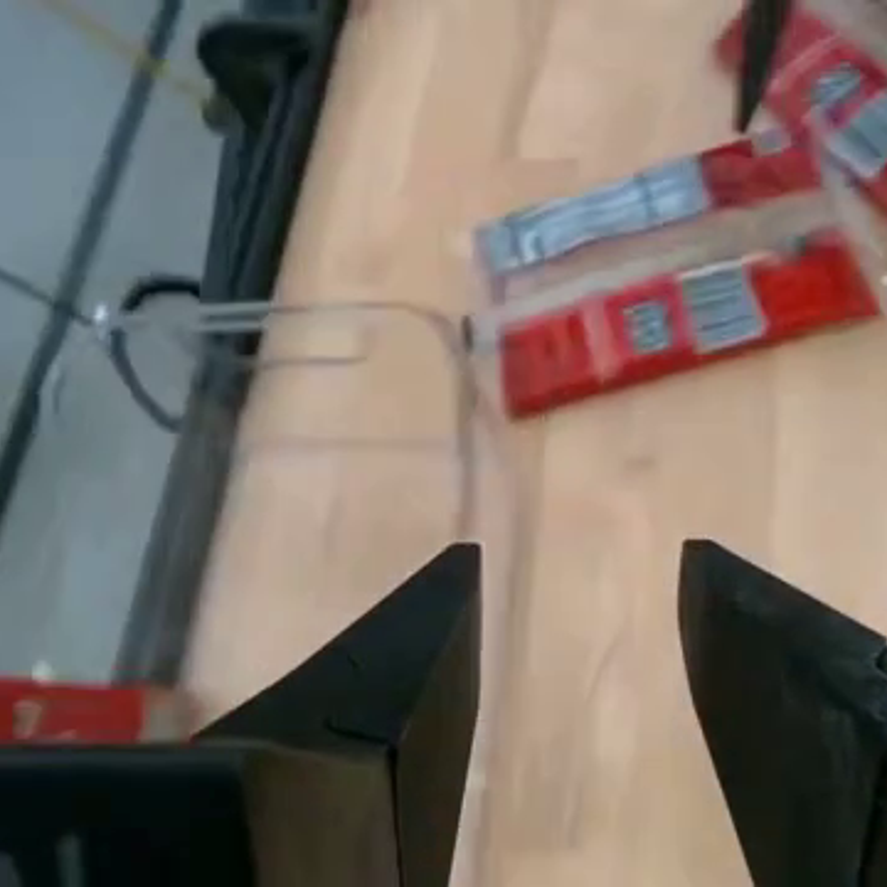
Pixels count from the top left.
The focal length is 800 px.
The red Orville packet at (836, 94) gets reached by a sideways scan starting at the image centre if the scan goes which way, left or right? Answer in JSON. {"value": "right"}
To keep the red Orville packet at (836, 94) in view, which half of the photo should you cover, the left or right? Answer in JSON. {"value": "left"}
